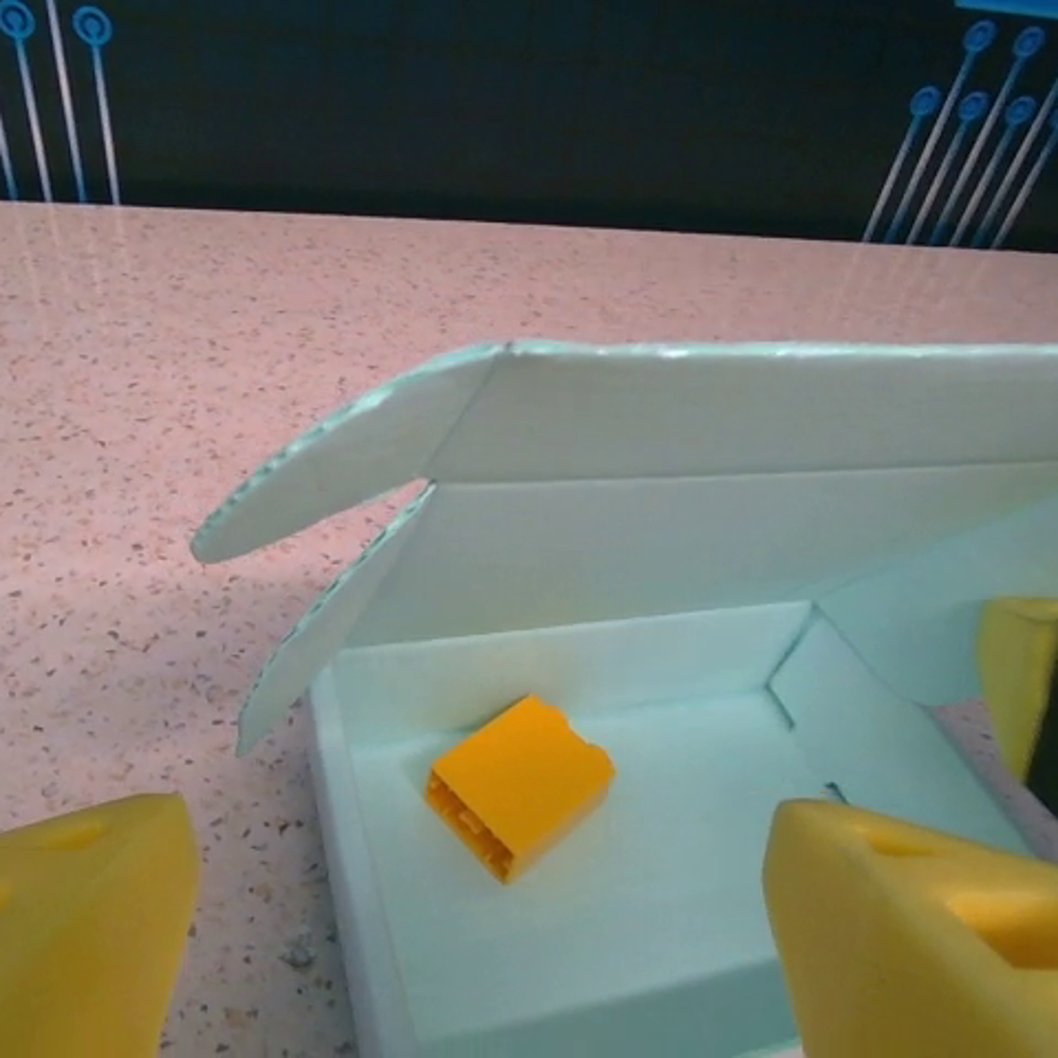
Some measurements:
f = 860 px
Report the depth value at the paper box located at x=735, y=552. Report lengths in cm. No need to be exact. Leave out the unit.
18
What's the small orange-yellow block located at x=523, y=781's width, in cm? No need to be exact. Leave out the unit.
4
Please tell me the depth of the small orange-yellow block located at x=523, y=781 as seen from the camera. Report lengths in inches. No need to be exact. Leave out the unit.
9
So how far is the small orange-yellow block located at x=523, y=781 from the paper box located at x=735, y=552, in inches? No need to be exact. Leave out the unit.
3
